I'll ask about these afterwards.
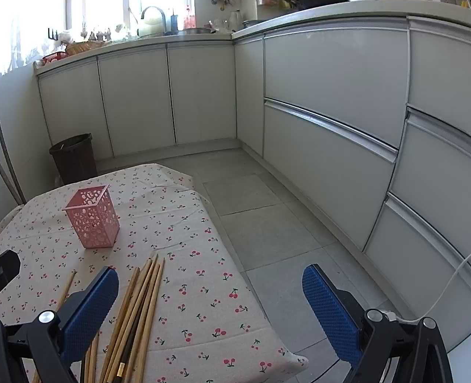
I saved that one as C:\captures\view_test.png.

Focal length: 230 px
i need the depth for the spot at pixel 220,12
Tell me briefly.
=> The camera is 144.6 cm from the spot at pixel 220,12.
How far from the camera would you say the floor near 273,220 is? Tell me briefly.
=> I'd estimate 88.7 cm.
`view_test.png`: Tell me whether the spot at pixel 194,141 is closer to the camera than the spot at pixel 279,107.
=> no
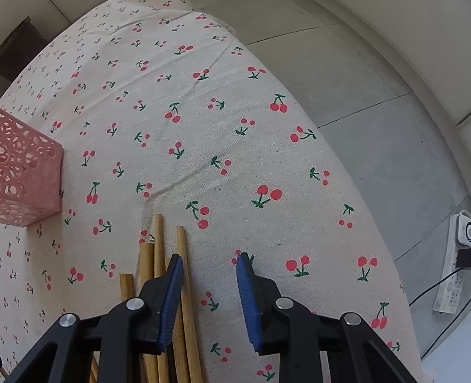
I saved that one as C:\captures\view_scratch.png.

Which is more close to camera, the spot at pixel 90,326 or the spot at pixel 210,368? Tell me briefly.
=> The spot at pixel 90,326 is nearer the lens.
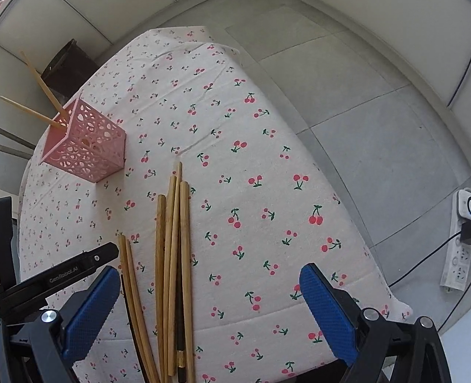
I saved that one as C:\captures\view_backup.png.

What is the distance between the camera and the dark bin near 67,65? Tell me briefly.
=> Roughly 64.9 cm from the viewpoint.
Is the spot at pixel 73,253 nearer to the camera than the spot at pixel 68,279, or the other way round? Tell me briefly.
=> Looks like the spot at pixel 68,279.
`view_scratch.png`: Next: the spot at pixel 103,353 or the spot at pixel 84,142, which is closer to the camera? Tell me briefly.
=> The spot at pixel 103,353 is nearer.
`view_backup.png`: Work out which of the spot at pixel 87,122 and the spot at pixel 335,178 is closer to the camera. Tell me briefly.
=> The spot at pixel 87,122 sits closer.
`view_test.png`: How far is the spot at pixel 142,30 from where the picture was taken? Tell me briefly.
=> 128.7 cm.
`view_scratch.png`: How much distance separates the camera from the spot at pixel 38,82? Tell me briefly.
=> The camera is 20.5 cm from the spot at pixel 38,82.
